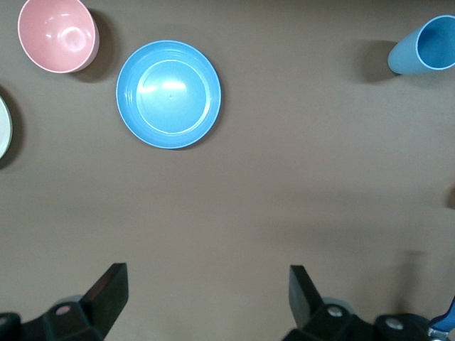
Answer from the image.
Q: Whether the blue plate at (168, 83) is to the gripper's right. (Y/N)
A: N
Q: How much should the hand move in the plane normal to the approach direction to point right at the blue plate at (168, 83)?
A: left: 103 mm; up: 185 mm
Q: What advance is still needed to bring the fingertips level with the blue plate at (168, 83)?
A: 387 mm
